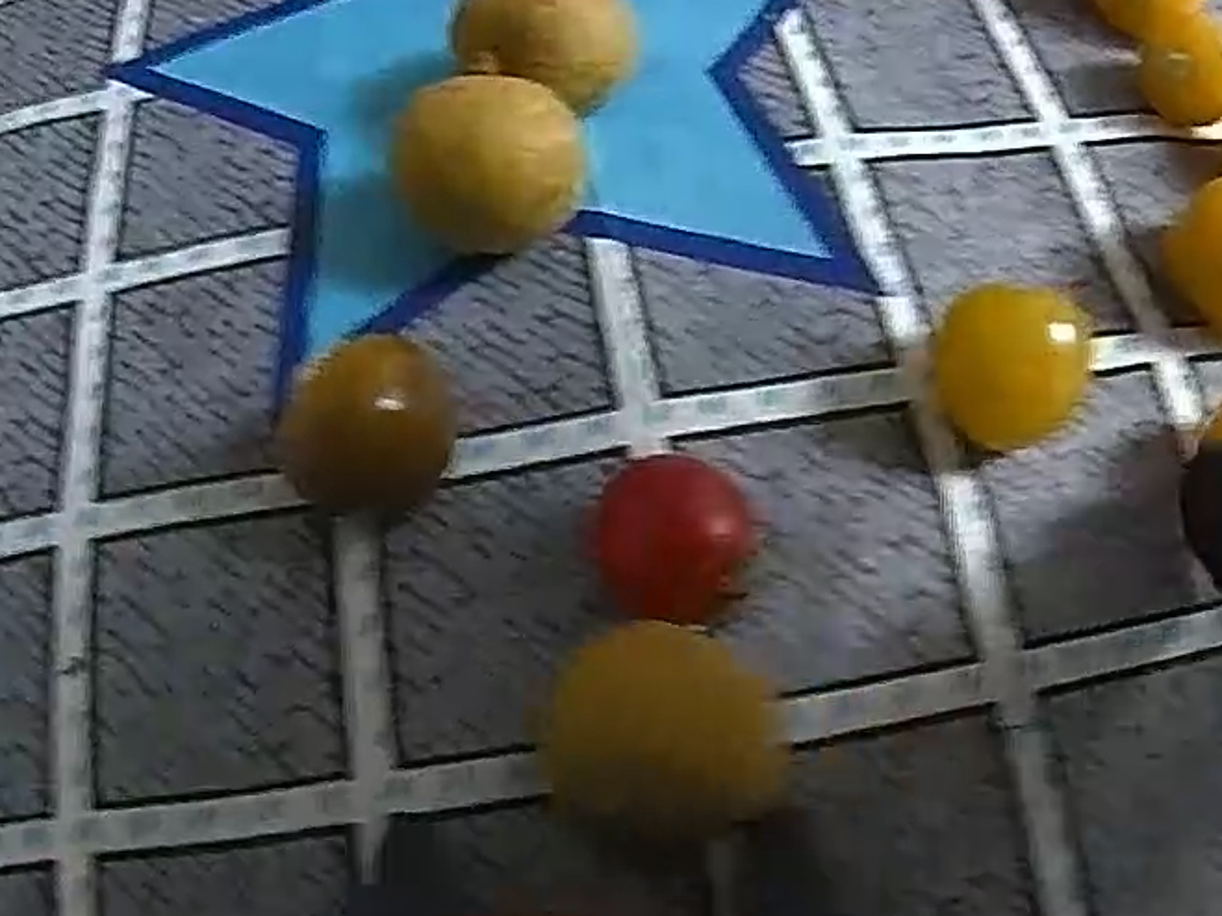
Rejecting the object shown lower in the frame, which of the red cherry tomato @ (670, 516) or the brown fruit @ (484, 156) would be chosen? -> the brown fruit
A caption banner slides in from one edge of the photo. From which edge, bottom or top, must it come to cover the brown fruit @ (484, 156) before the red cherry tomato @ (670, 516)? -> top
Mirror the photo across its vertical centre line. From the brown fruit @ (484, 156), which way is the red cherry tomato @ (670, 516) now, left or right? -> left
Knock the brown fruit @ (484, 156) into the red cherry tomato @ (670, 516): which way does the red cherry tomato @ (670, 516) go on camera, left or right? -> right
